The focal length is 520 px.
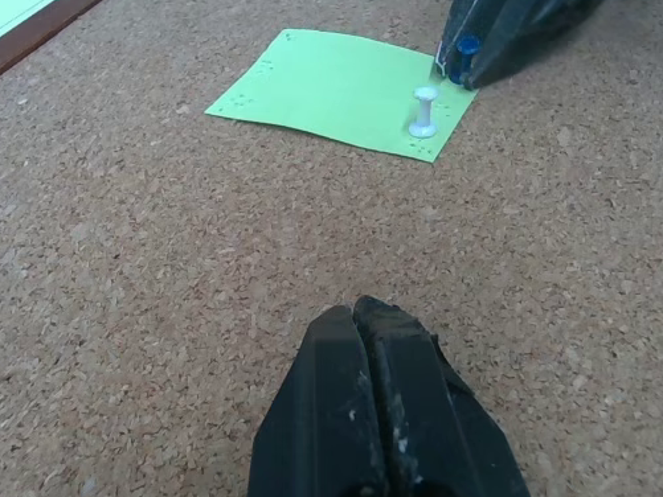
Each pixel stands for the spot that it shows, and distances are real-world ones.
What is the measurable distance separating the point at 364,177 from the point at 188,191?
0.046m

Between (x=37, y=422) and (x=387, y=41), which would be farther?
(x=387, y=41)

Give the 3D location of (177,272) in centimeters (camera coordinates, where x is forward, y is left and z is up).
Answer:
(11.9, 3.5, -0.6)

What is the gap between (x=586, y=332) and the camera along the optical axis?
10.3cm

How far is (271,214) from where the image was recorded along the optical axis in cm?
12.9

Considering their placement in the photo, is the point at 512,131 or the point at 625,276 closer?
the point at 625,276

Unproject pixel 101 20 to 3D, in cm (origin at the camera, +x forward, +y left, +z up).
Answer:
(20.7, 9.2, 9.1)

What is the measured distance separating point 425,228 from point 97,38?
0.152 meters

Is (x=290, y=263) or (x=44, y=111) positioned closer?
(x=290, y=263)

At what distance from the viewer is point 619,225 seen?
0.121 meters

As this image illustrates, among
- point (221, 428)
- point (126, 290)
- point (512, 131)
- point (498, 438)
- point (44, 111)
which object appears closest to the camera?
point (498, 438)

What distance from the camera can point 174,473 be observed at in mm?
89

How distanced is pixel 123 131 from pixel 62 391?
0.085m

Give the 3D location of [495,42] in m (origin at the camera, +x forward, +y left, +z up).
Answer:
(0.152, -0.047, 0.058)

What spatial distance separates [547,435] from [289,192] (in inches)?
3.18

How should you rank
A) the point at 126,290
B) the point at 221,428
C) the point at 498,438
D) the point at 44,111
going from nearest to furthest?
1. the point at 498,438
2. the point at 221,428
3. the point at 126,290
4. the point at 44,111

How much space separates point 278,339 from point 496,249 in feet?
0.174

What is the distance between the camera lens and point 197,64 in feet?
0.585

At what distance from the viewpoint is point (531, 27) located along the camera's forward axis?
150mm

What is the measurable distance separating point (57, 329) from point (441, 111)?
4.54 inches

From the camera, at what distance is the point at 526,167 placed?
0.135 meters

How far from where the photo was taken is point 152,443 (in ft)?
0.304

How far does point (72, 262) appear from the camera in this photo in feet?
0.403
